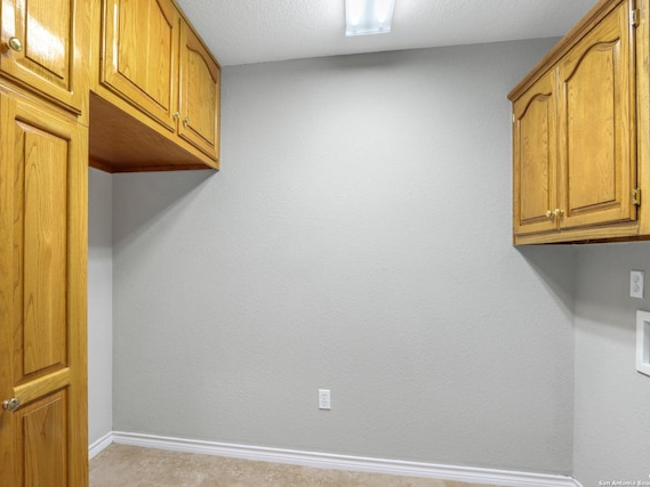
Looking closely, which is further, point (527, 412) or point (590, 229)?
point (527, 412)

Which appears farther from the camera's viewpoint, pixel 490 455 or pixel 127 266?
pixel 127 266

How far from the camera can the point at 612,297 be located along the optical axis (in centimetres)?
154

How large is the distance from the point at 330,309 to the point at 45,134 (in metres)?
1.51

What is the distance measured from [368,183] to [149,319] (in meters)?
1.66

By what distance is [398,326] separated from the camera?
195 cm

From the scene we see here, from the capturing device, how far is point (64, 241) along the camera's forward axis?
1059 millimetres

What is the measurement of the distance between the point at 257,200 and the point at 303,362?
103 cm

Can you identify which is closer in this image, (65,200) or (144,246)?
(65,200)

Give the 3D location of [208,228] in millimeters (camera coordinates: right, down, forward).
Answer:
(-735, -94, 2128)

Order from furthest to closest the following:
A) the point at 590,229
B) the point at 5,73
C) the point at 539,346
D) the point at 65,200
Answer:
the point at 539,346
the point at 590,229
the point at 65,200
the point at 5,73

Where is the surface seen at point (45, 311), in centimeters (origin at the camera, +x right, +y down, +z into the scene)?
(-82, 20, 100)

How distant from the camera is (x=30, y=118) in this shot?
941mm

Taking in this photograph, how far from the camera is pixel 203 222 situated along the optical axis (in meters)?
2.13

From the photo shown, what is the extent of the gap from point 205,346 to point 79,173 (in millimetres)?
1352

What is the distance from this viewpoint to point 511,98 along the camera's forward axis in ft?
6.03

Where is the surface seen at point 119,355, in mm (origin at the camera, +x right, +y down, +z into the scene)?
(-1352, 738, 2227)

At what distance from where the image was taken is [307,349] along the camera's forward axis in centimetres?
203

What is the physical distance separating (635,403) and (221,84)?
271 centimetres

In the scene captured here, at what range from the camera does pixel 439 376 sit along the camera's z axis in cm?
191

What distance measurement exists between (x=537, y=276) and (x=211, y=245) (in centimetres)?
193

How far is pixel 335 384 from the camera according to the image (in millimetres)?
2001

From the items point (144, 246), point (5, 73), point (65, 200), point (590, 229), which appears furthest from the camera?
point (144, 246)
